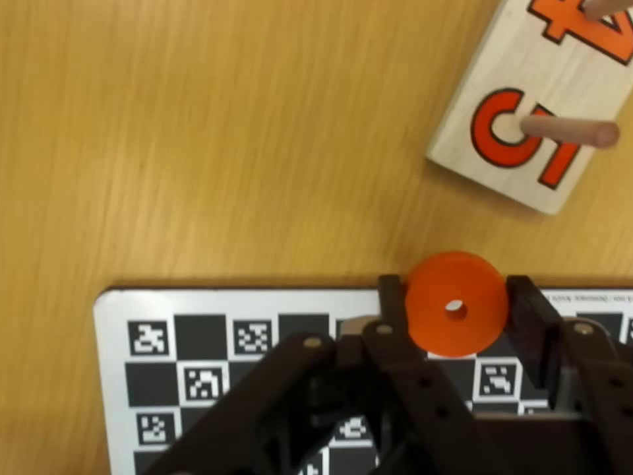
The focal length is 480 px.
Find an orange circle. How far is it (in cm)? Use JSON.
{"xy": [455, 328], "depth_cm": 16.3}
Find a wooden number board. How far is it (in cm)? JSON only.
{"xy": [558, 63], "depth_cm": 16.1}
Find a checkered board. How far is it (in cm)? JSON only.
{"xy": [182, 338], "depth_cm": 18.8}
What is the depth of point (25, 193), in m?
0.173
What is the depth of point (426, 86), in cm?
17.1
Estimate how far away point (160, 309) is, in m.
0.185
